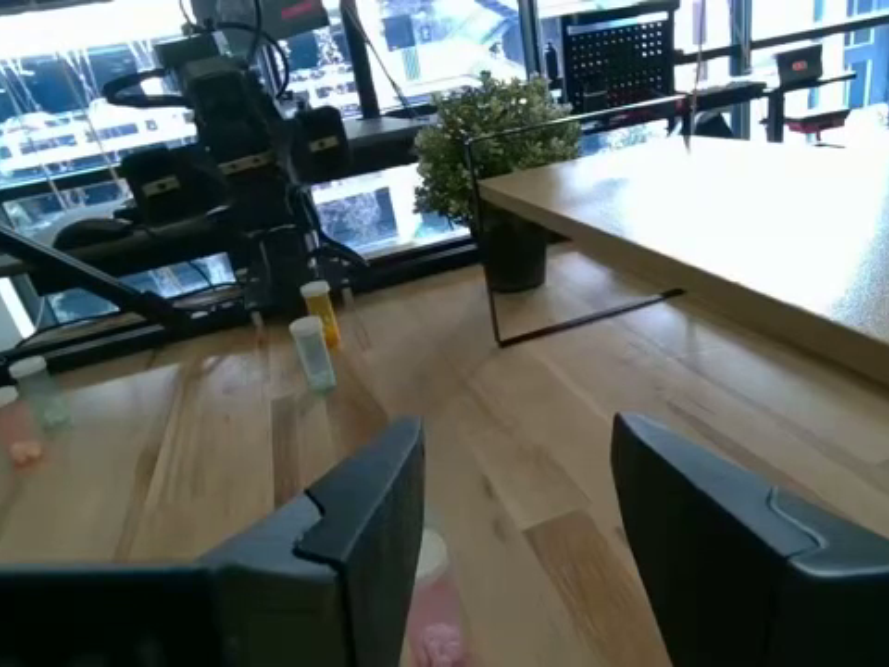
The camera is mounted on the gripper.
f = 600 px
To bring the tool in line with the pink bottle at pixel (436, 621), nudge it left.
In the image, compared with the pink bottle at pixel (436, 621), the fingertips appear higher.
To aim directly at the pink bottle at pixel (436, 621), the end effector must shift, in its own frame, down.
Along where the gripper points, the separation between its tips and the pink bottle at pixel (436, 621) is 124mm.
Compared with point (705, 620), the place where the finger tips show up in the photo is higher.
